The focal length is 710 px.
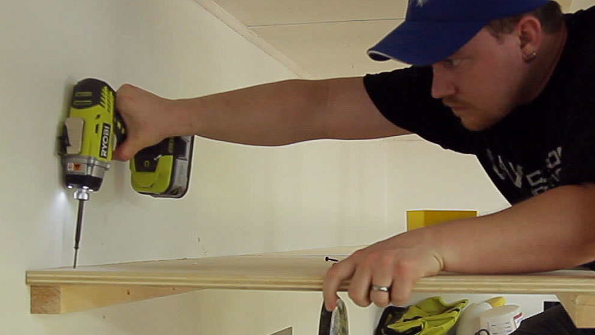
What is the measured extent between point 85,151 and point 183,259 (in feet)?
1.66

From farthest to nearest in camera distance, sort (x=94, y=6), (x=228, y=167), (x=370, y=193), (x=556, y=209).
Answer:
(x=370, y=193) > (x=228, y=167) > (x=94, y=6) > (x=556, y=209)

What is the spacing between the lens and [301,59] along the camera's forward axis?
2.46m

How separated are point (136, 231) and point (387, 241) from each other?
70 centimetres

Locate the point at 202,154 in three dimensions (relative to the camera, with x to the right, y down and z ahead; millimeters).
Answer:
(-229, -30, 1812)

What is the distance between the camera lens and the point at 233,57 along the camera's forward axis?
2033 millimetres

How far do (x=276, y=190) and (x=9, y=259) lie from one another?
4.30ft

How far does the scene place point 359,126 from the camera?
143 cm

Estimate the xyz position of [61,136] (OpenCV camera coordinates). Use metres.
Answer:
(-0.39, -0.05, 1.27)

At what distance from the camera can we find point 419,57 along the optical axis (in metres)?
1.07

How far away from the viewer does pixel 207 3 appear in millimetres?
1822

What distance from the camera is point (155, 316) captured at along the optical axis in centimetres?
156

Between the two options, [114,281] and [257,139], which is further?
[257,139]

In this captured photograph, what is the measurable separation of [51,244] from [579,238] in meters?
0.85

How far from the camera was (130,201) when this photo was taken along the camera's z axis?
58.3 inches

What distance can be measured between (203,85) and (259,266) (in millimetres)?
708

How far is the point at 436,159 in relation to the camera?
4712 mm

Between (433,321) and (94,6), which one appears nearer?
(94,6)

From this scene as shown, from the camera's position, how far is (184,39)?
172 cm

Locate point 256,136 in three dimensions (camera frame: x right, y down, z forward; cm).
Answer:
(-8, -6, 142)

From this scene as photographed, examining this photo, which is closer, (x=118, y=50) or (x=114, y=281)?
(x=114, y=281)

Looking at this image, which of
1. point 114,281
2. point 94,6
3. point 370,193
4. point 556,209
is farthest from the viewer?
point 370,193

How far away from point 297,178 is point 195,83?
92 centimetres
